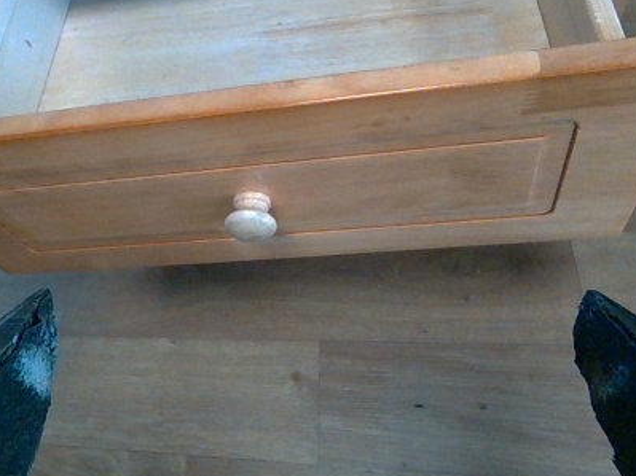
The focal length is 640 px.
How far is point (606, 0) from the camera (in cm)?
28.9
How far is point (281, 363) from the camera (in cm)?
61.0
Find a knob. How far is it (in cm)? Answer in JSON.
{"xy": [247, 223], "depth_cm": 30.0}
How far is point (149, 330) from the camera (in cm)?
66.4
